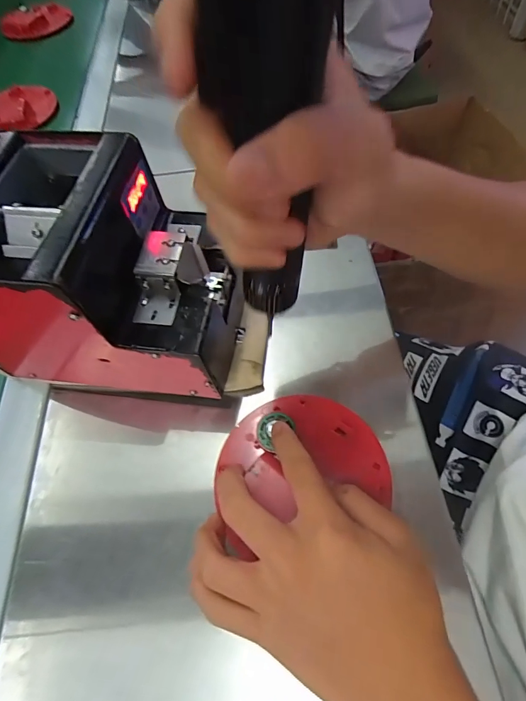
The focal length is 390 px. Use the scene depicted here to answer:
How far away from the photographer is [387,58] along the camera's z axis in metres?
0.84

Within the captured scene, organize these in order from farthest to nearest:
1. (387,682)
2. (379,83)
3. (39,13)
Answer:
1. (379,83)
2. (39,13)
3. (387,682)

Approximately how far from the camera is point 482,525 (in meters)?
0.34

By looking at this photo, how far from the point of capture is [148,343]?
9.87 inches

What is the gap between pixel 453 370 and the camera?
18.73 inches

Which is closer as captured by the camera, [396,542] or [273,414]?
[396,542]

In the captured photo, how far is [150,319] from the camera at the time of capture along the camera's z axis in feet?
0.84

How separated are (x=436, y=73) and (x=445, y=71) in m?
0.09

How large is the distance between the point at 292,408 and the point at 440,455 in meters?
0.23

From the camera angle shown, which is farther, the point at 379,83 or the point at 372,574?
the point at 379,83

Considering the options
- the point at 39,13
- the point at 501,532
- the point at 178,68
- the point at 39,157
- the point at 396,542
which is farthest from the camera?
the point at 39,13

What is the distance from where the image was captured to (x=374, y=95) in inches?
34.92

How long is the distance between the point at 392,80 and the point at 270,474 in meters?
0.97

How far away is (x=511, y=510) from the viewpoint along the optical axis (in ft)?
1.06

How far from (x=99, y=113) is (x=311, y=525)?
2.773 feet

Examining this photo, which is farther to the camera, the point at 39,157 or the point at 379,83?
the point at 379,83

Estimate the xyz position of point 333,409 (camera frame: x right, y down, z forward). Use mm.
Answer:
(55, 45, 301)

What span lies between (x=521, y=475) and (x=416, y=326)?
49.2 centimetres

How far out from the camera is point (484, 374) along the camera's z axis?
45.9cm

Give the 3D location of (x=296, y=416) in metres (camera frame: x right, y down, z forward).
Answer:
(0.026, 0.050, 0.300)

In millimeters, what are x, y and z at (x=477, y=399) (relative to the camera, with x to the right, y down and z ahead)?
(249, 56, 446)

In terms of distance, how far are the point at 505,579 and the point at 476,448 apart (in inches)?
5.54

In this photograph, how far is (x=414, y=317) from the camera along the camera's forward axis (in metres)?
0.78
